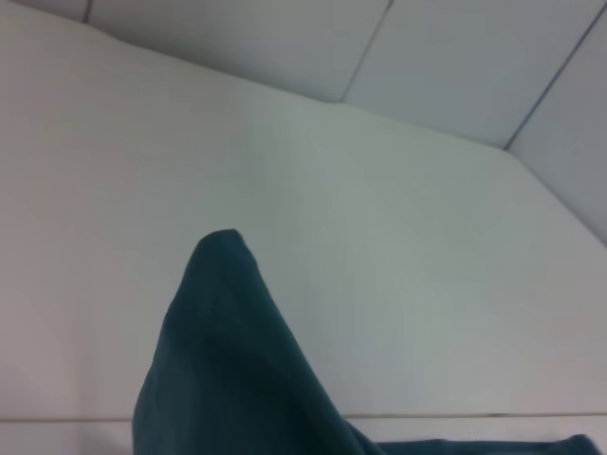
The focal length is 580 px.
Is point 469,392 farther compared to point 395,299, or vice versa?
point 395,299

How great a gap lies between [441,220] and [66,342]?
509 mm

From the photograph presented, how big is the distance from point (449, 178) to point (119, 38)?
50.9 centimetres

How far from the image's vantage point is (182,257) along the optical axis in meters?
0.47

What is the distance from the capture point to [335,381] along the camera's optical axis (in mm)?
433

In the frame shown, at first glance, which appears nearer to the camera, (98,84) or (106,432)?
(106,432)

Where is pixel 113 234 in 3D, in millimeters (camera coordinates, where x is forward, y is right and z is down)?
(460, -146, 2)

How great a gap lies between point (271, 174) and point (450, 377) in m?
0.29

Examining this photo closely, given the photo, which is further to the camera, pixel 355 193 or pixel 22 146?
pixel 355 193

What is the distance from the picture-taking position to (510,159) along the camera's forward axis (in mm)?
1085

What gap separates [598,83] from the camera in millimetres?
978

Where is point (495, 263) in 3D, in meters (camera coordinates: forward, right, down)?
(0.710, 0.242, 0.038)

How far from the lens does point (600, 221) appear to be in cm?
95.4

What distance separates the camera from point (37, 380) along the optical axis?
0.33 m

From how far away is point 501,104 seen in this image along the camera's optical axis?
1.05 metres

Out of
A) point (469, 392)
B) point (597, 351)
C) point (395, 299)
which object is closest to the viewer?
point (469, 392)

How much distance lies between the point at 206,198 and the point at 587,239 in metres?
0.66

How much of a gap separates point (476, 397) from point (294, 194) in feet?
0.91

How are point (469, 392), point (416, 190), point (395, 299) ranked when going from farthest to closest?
point (416, 190)
point (395, 299)
point (469, 392)

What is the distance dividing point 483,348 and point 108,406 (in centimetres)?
35.4

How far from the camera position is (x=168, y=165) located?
57.5 centimetres

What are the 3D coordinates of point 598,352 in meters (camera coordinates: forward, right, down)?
(0.639, 0.330, 0.132)

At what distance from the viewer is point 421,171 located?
2.797 ft
